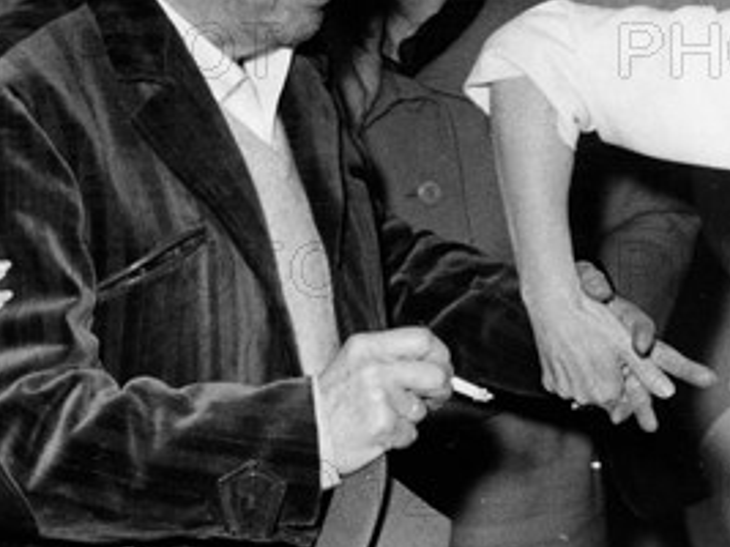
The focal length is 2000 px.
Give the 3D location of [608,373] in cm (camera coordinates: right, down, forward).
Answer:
(21, 9, 174)

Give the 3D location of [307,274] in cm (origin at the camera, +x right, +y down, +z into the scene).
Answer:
(-5, 0, 166)

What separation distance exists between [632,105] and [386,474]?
0.40 meters

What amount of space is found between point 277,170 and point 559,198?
9.6 inches

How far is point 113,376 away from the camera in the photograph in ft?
4.92

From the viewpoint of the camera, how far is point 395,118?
2342 mm

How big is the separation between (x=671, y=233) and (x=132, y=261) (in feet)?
3.31

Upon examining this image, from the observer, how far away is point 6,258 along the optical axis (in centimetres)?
143

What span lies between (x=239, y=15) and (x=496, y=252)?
74 cm

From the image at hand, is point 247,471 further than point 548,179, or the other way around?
point 548,179

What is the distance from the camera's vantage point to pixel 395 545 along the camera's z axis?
1562mm

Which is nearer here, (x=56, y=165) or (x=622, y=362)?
(x=56, y=165)

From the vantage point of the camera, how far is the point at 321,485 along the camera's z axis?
4.81 ft

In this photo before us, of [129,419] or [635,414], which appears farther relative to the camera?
[635,414]

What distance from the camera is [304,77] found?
179 cm

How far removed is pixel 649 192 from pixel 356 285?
30.4 inches

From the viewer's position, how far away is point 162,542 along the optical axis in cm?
156

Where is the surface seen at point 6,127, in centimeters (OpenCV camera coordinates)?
(-26, -11, 145)

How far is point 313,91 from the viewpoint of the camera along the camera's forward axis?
70.4 inches

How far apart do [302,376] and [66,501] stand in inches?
9.4

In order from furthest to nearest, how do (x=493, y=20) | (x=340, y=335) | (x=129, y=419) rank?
1. (x=493, y=20)
2. (x=340, y=335)
3. (x=129, y=419)

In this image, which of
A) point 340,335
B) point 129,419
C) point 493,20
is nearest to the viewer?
point 129,419

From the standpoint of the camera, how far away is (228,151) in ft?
5.16
